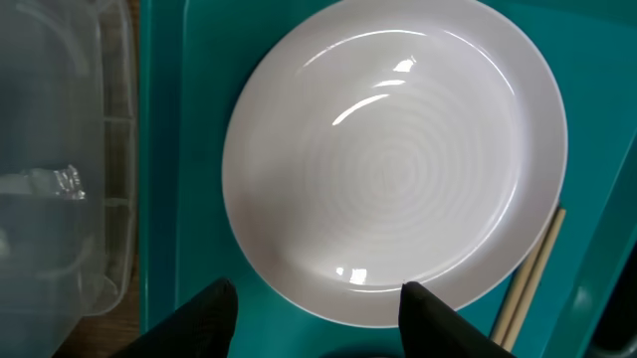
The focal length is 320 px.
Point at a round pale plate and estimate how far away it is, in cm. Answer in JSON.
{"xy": [394, 155], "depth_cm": 18.5}
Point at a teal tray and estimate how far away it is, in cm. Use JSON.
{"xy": [209, 38], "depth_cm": 16.4}
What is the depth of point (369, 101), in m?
0.17
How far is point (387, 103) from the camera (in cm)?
17.5
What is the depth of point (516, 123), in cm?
18.1
